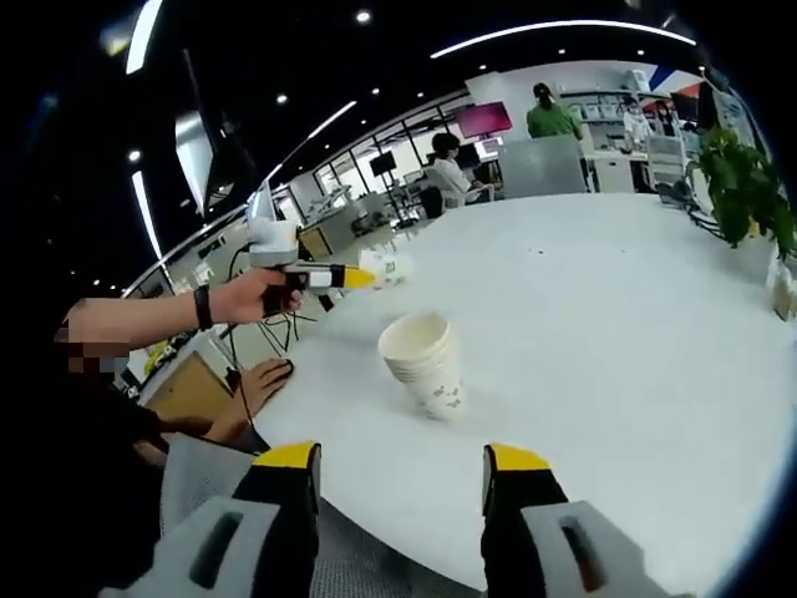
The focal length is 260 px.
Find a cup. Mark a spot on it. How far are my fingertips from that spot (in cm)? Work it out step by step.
Where the fingertips would meet: at (422, 426), depth: about 12.8 cm
Cup: at (419, 361), depth: about 23.2 cm
Forward = object depth - fingertip depth = 23.2 - 12.8 = 10.4 cm
Right of the fingertips: about 0.5 cm
Down from the fingertips: about -1.7 cm
Distance = sqrt(forward^2 + right^2 + down^2) = sqrt(10.4^2 + 0.5^2 + (-1.7)^2) = 10.5 cm
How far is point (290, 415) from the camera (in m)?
0.40
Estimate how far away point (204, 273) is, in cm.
459.4
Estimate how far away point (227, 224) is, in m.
4.83
